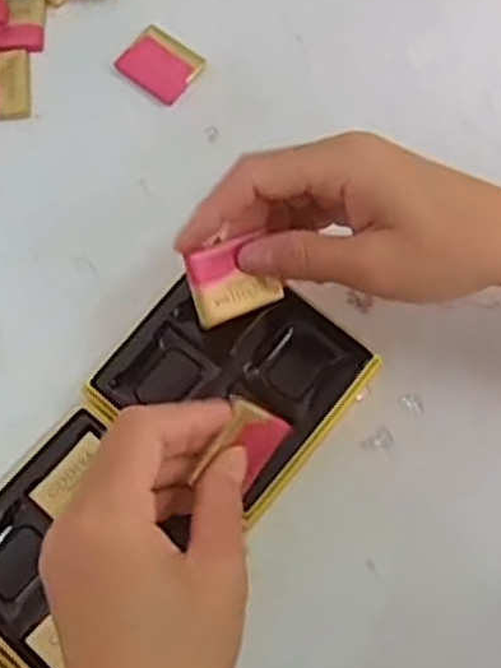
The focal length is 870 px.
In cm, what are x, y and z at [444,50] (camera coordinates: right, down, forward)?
(10.5, -15.3, 47.5)

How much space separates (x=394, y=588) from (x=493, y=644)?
48mm

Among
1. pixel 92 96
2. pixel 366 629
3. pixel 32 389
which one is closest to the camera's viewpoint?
pixel 366 629

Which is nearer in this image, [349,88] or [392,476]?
[392,476]

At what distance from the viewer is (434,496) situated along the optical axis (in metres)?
0.399

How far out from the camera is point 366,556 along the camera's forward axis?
389 millimetres

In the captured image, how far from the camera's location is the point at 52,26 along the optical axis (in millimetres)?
483

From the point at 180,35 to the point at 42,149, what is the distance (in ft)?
0.328

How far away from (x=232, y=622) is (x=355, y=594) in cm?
9.9

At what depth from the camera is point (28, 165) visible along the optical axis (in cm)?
45.6

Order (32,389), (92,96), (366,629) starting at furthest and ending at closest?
(92,96)
(32,389)
(366,629)

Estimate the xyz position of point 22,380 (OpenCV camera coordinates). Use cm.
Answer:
(-11.1, 2.3, 42.3)

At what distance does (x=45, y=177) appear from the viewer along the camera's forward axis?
452mm

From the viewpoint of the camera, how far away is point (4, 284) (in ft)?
1.438

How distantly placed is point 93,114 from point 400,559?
27.5cm

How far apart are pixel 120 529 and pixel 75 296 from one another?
176 millimetres

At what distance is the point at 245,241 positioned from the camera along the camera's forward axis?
0.365 m

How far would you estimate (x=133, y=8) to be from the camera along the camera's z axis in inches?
19.11

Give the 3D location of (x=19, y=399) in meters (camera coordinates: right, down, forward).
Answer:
(-0.112, 0.032, 0.420)

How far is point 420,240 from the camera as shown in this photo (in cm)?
33.6

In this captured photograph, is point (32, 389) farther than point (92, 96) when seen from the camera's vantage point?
No

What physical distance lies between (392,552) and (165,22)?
0.305m
